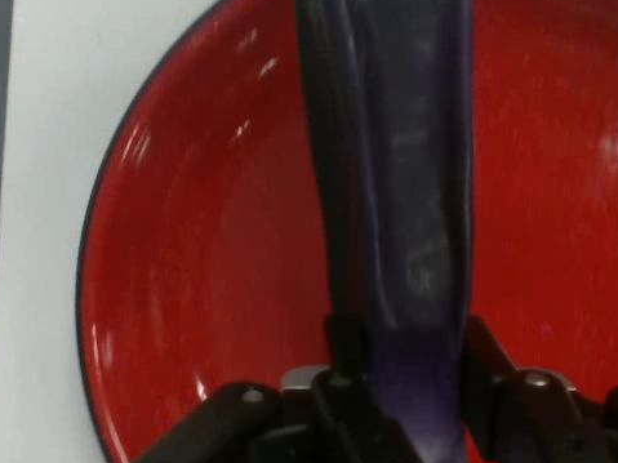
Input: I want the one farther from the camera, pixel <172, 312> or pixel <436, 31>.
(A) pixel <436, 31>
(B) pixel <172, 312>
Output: B
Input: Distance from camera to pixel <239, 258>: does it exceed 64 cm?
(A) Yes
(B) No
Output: B
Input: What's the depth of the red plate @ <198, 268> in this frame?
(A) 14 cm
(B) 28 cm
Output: B
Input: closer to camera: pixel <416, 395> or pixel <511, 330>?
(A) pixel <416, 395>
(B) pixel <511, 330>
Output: A
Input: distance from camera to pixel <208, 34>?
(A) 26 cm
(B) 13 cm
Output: A
